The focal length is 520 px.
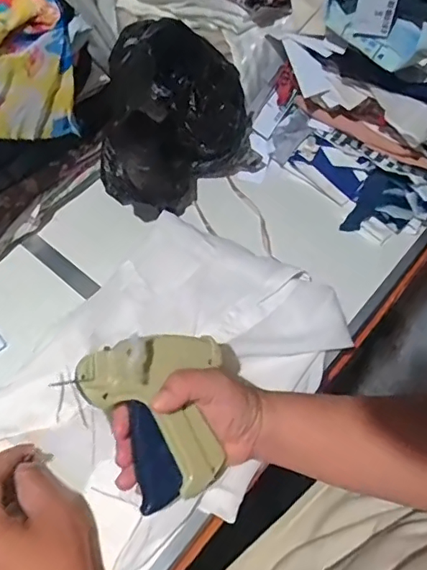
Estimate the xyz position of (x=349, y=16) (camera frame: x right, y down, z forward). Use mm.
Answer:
(138, -272, 499)

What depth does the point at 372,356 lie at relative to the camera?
48.37 inches

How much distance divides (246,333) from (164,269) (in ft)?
0.386

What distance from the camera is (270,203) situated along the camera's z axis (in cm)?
63.9

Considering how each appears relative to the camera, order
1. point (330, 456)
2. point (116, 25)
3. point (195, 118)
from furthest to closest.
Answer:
point (116, 25), point (195, 118), point (330, 456)

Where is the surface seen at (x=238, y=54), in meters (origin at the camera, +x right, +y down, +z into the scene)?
(0.031, -0.286, 0.618)

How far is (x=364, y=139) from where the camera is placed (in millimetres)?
606

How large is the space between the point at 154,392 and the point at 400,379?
3.176 feet

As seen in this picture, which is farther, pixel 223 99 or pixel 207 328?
pixel 223 99

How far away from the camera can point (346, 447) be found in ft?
1.386

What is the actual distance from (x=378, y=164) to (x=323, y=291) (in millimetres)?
182

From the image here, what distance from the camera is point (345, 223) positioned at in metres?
0.615

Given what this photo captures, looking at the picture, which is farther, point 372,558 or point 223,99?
point 223,99

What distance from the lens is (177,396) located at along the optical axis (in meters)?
0.389

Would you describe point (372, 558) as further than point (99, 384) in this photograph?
Yes

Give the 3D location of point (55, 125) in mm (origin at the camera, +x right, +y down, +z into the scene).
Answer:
(-170, -172, 552)

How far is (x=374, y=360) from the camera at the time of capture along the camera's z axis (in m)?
1.229

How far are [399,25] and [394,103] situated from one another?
0.298 ft

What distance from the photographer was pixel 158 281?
21.67 inches

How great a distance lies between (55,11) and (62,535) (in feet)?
1.524

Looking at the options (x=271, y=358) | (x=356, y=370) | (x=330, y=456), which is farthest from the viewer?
(x=356, y=370)

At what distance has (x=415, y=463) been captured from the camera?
0.409 m

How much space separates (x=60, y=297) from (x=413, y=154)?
1.406ft
